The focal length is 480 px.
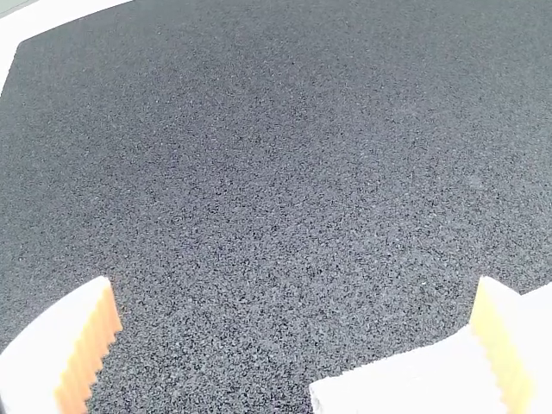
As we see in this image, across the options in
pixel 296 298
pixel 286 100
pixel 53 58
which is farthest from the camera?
pixel 53 58

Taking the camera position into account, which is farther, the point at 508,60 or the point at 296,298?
the point at 508,60

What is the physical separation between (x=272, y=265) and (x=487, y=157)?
19.5 centimetres

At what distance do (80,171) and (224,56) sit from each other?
19.2 centimetres

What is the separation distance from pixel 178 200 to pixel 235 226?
0.164ft

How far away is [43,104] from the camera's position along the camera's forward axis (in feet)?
1.38

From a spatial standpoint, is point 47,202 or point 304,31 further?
point 304,31

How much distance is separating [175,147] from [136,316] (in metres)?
0.15

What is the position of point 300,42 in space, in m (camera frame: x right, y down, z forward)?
(0.000, -0.180, 0.469)

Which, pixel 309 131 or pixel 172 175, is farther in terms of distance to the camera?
pixel 309 131

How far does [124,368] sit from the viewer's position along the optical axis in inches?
9.71

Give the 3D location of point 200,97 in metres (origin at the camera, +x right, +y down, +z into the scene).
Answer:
(-0.090, -0.106, 0.409)

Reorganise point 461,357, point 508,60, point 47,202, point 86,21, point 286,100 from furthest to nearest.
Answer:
point 86,21 > point 508,60 > point 286,100 > point 47,202 > point 461,357

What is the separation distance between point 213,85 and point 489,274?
0.29 m

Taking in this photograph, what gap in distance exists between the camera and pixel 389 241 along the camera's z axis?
304mm

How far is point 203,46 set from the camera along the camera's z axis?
471 millimetres

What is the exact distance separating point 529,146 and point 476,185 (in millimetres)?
81

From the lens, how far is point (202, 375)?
24.6 centimetres

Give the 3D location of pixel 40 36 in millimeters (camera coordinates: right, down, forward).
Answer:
(-378, -260, 541)

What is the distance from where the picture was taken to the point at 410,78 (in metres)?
0.42

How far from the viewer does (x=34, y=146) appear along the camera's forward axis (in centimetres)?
37.8

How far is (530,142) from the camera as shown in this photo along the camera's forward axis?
368 millimetres

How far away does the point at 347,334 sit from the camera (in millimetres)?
263
